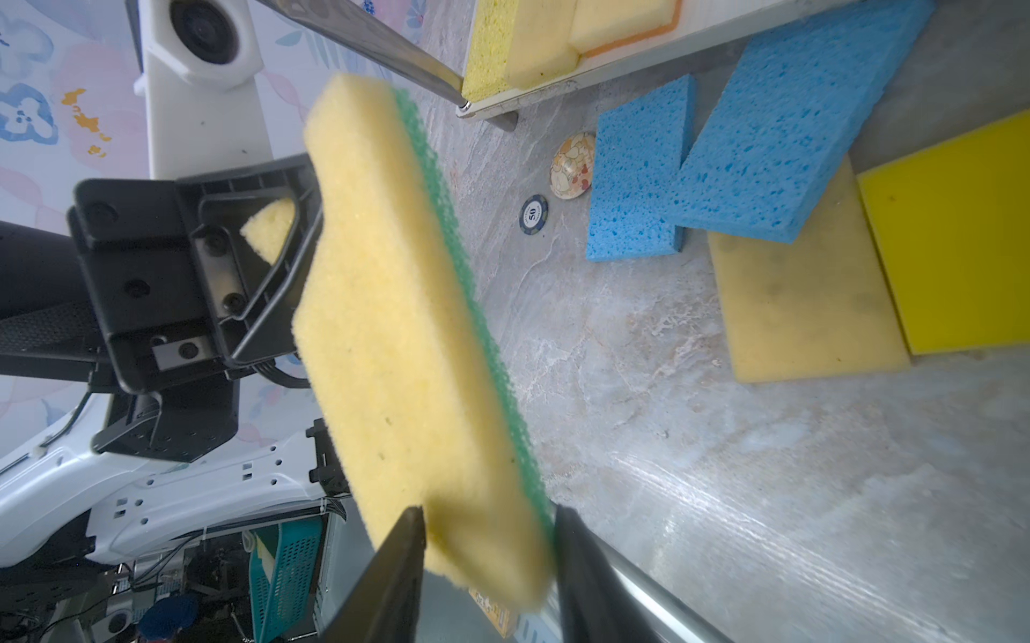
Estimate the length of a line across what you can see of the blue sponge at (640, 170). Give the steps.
True size: about 12.1 cm
Edges: (633, 258), (648, 93)
Apparent size = sqrt((648 - 633)^2 + (258 - 93)^2) = 166 px
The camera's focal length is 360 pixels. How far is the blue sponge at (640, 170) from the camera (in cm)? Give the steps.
Depth = focal length * true size / apparent size = 360 * 12.1 / 166 = 26.2 cm
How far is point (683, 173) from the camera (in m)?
0.23
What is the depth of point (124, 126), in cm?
47.9
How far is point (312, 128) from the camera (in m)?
0.08
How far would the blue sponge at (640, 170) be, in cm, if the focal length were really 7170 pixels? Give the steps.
Depth = focal length * true size / apparent size = 7170 * 12.1 / 166 = 522.6 cm
